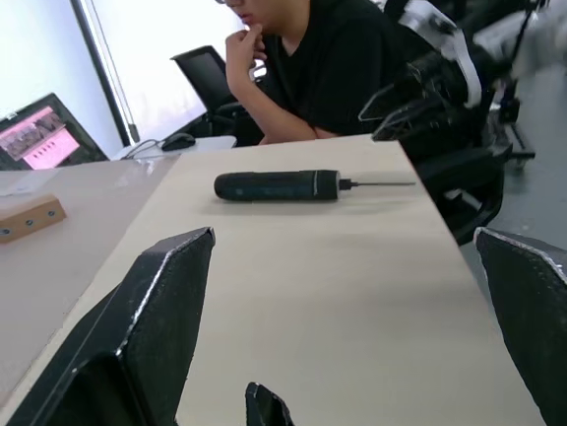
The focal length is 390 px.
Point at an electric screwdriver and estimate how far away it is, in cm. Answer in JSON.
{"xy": [305, 185], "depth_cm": 49.4}
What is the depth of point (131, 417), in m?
0.062
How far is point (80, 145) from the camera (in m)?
0.998
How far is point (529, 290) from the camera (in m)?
0.077
